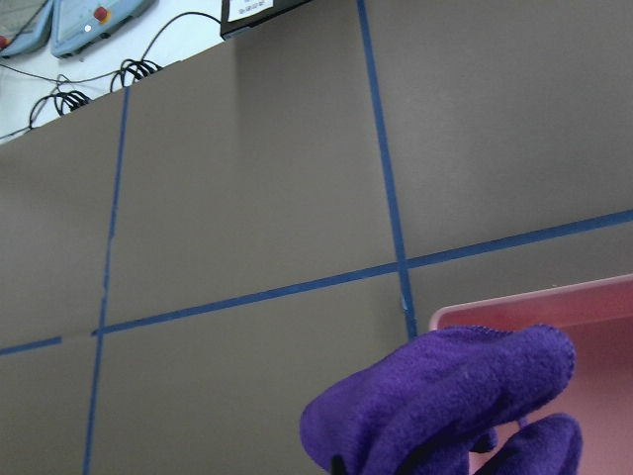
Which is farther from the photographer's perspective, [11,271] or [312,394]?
[11,271]

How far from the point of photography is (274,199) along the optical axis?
1.804ft

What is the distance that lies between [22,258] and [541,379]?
0.786 meters

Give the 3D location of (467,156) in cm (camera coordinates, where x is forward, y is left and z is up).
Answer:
(46.6, -15.2, 8.1)

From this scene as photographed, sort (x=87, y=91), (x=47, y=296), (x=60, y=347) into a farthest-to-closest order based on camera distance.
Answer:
1. (x=87, y=91)
2. (x=47, y=296)
3. (x=60, y=347)

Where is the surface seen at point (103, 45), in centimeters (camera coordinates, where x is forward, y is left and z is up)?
(100.6, 47.3, 42.1)

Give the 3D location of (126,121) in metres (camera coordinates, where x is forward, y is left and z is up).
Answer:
(0.719, 0.301, 0.181)

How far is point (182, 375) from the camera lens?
0.523 meters

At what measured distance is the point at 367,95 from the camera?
0.542m

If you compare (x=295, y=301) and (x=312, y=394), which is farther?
(x=295, y=301)

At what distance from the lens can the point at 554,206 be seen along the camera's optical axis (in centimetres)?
41.6

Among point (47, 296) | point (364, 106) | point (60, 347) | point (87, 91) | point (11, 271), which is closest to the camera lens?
point (364, 106)

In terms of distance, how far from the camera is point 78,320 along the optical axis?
62.0 cm

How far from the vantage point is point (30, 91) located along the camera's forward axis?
1.075 meters

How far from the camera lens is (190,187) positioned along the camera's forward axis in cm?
61.3

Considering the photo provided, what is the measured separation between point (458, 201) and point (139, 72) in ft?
2.114

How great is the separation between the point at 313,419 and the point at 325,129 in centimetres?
43.3

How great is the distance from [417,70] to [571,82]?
15.9cm

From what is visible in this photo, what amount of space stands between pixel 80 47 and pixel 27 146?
0.348 metres

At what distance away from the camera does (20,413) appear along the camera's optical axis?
610mm

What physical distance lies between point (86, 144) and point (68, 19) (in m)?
0.523

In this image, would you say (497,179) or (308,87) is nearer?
(497,179)

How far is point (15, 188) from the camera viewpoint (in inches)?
30.98
